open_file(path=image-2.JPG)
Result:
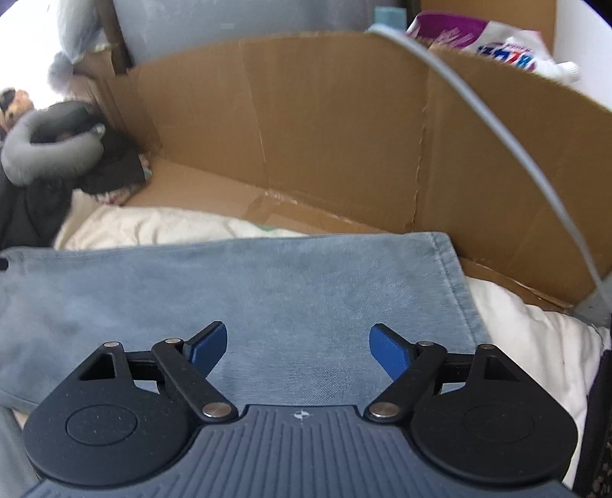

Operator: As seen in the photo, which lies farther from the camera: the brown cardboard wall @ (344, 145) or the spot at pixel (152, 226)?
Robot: The spot at pixel (152, 226).
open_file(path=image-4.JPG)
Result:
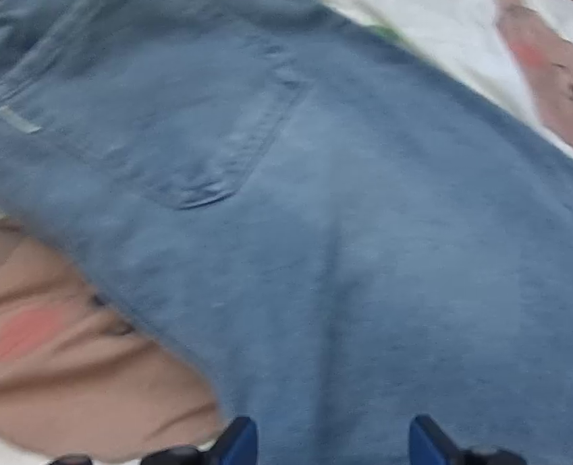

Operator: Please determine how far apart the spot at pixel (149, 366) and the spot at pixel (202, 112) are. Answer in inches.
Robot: About 6.0 in.
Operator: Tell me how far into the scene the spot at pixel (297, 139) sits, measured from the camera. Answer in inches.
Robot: About 11.8 in.
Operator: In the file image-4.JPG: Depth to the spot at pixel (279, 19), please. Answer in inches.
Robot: About 13.4 in.
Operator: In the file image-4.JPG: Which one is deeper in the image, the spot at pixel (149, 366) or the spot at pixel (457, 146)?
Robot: The spot at pixel (457, 146).
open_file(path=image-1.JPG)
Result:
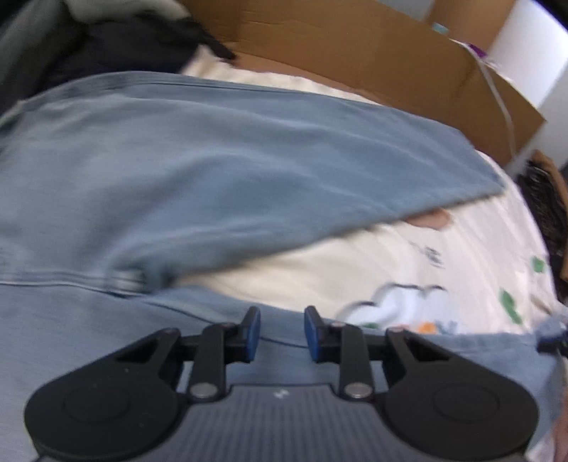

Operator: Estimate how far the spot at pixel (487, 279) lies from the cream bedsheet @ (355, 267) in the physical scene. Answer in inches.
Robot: About 8.6 in.
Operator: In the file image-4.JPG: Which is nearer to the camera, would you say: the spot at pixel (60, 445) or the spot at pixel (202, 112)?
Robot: The spot at pixel (60, 445).
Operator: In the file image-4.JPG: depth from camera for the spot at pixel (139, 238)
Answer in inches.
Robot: About 9.5 in.
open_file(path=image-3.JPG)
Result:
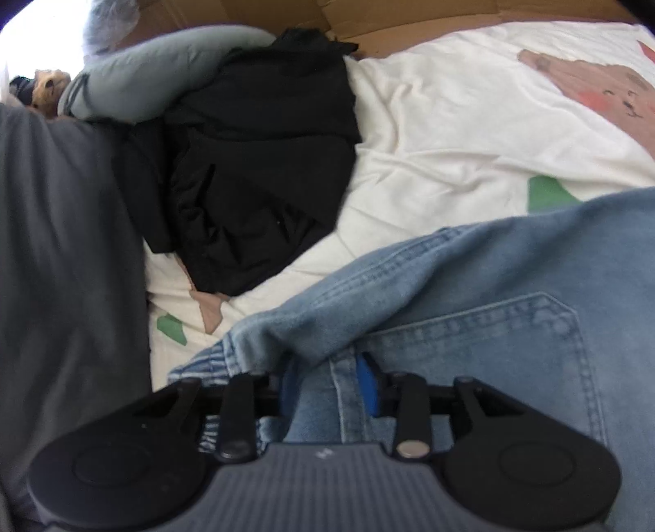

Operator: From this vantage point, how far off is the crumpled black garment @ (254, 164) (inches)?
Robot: About 10.2 in.
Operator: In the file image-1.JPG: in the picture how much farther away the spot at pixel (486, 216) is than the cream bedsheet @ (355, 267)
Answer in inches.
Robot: About 4.6 in.
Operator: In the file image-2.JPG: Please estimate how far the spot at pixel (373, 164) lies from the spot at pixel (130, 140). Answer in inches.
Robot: About 22.2 in.
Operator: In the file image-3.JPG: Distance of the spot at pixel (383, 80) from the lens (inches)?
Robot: About 11.0 in.
